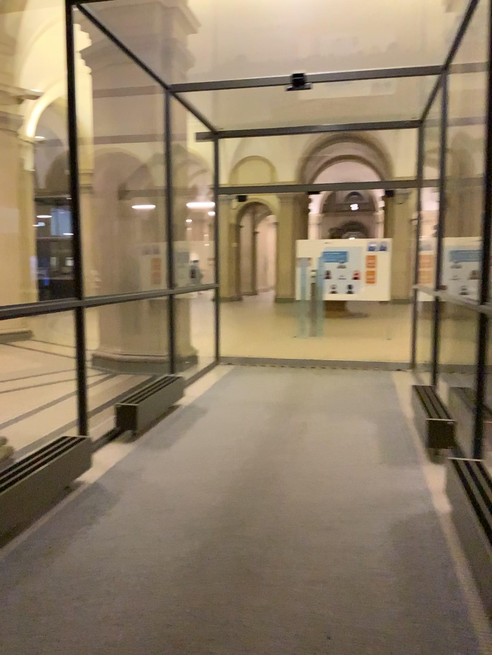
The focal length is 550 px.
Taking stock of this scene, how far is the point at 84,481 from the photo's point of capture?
350cm

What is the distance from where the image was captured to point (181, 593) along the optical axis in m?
2.30

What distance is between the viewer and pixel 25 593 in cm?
230

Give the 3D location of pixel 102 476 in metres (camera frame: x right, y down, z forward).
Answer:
(-0.93, 1.02, 3.58)

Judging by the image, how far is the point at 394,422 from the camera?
15.4 ft

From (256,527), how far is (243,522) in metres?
0.09

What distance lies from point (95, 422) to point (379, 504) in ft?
8.32

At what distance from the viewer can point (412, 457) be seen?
3.85 meters

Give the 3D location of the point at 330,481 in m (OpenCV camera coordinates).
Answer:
(0.55, 1.03, 3.50)

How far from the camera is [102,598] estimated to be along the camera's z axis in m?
2.28

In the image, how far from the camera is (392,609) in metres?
2.20

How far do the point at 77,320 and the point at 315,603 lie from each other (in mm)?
2449

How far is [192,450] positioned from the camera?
162 inches

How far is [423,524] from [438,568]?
1.36 ft

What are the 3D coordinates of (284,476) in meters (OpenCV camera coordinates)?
(0.26, 1.02, 3.59)

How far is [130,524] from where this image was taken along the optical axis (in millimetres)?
2920
